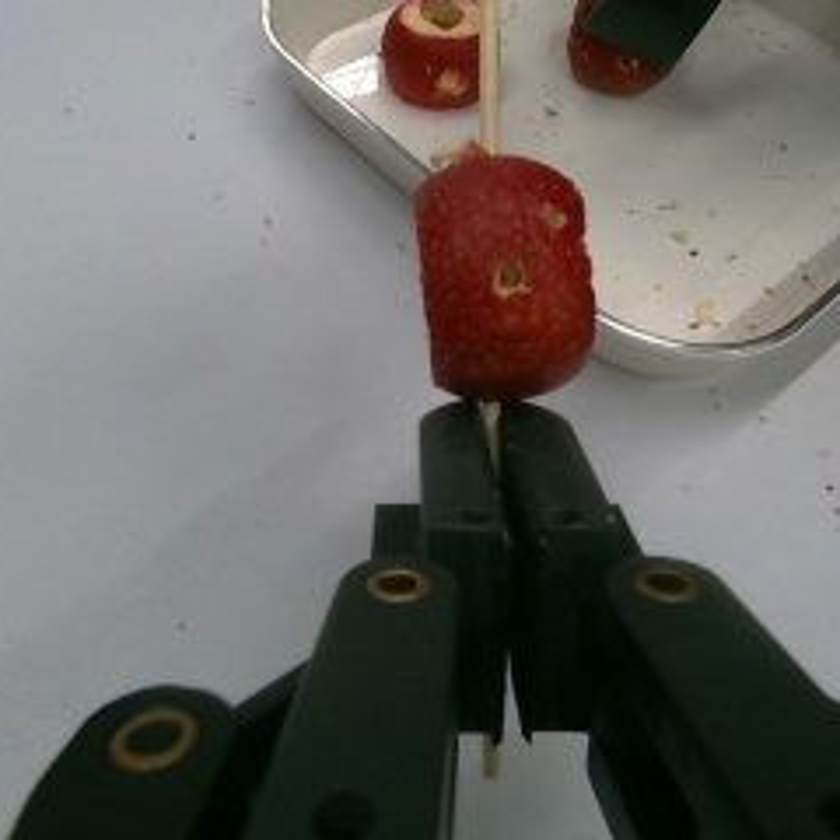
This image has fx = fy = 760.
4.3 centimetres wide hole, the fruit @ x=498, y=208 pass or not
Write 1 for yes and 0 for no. 1
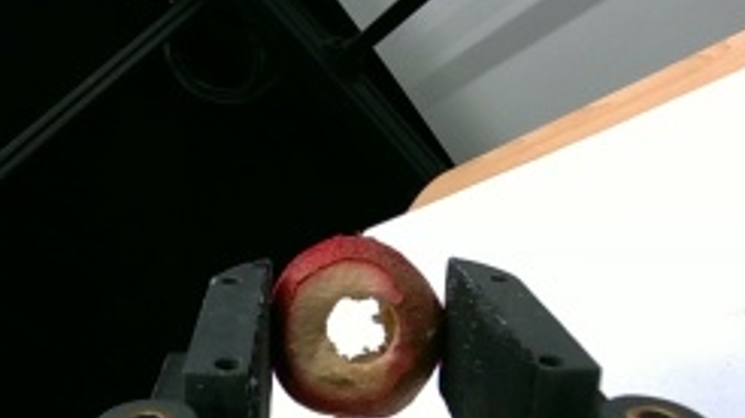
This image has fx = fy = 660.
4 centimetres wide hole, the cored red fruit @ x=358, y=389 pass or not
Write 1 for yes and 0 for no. 1
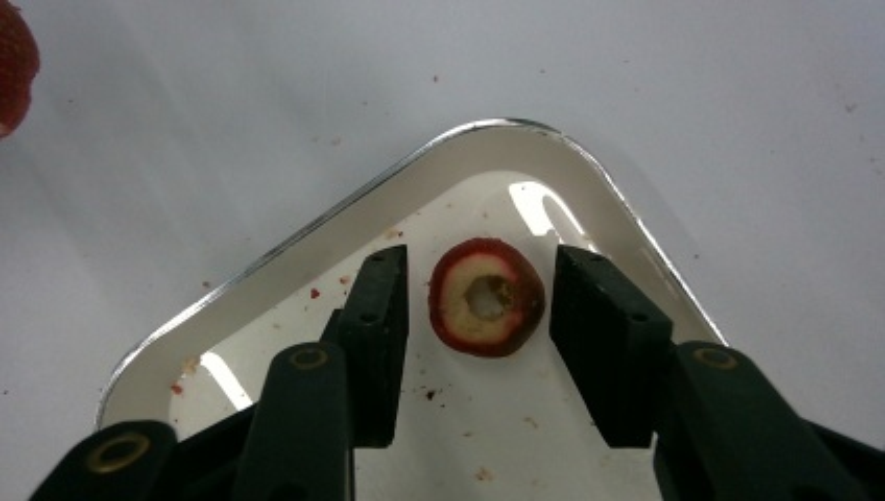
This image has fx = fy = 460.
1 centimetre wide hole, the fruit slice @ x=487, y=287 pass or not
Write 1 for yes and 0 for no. 0
